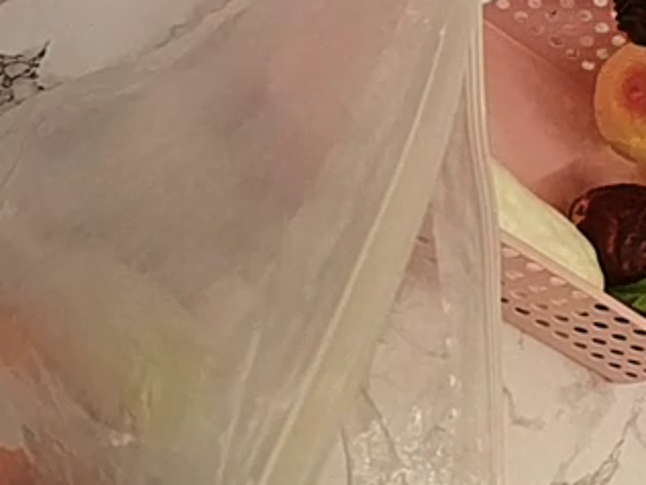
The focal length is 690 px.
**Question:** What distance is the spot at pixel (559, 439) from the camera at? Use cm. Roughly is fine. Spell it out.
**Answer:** thirty-seven centimetres

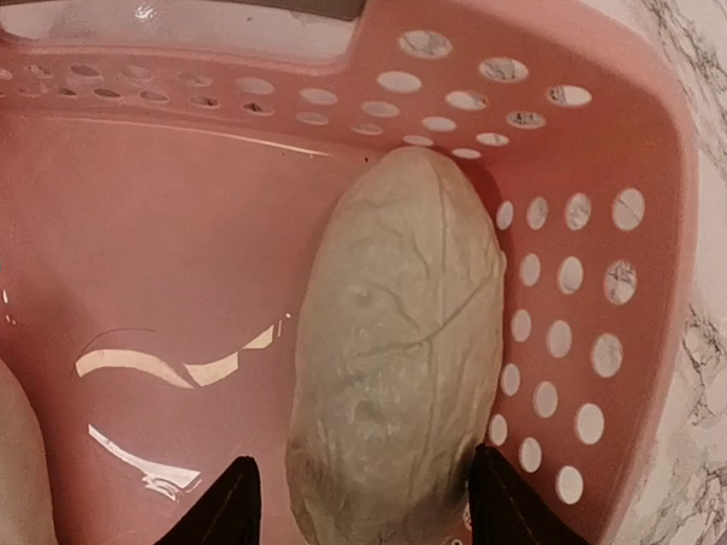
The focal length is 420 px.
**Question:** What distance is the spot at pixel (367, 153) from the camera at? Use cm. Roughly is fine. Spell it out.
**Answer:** twelve centimetres

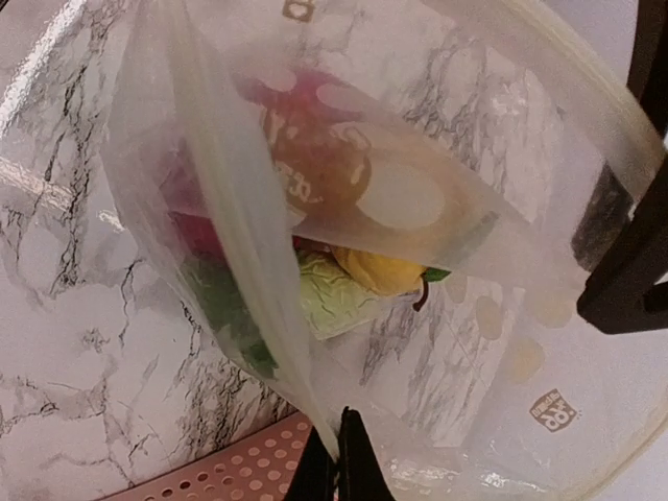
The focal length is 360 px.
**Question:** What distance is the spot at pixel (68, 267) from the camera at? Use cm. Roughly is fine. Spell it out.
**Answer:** seventeen centimetres

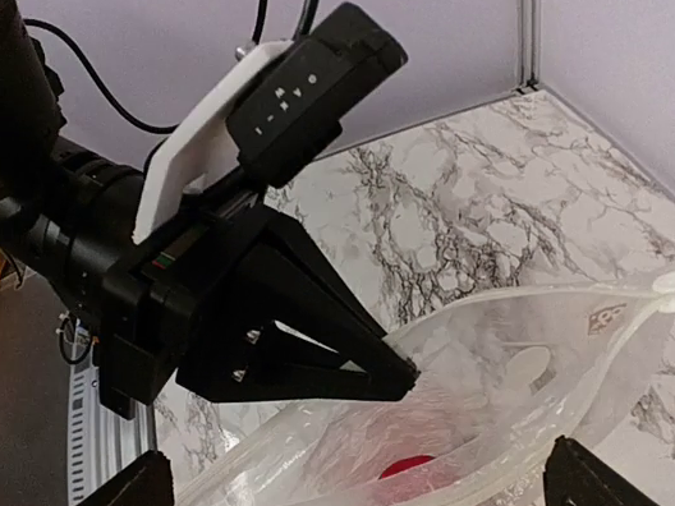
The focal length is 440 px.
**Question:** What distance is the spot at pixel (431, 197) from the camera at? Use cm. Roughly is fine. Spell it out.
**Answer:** fifty-seven centimetres

